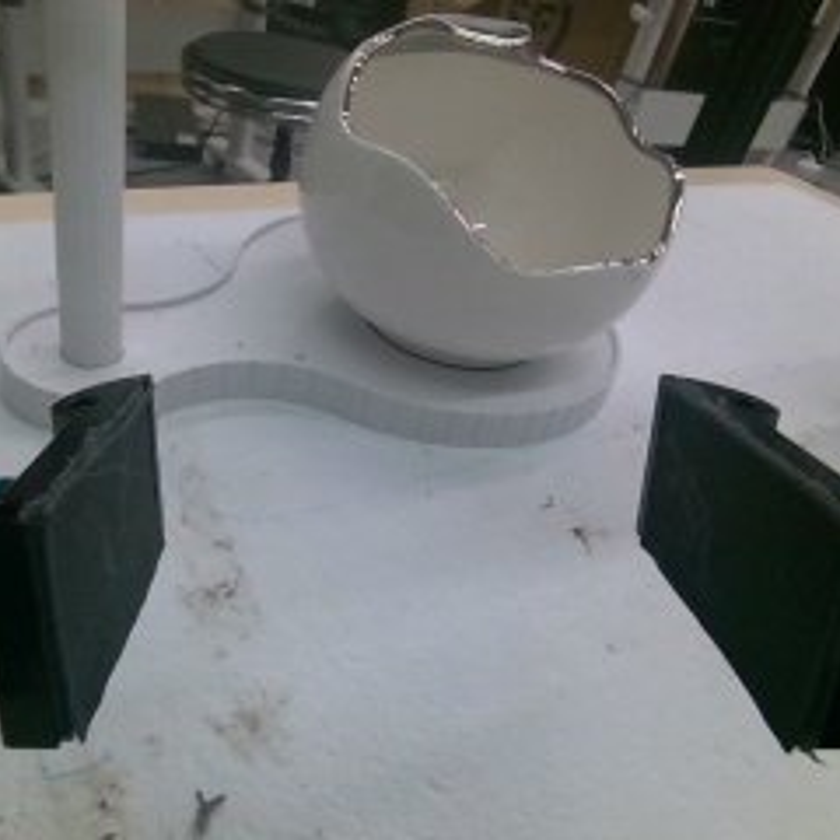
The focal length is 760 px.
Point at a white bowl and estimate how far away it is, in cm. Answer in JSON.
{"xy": [491, 197], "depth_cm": 33.1}
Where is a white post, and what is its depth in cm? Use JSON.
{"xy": [85, 337], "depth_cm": 24.3}
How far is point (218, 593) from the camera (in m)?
0.20
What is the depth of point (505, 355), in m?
0.27
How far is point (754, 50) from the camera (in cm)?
125.1
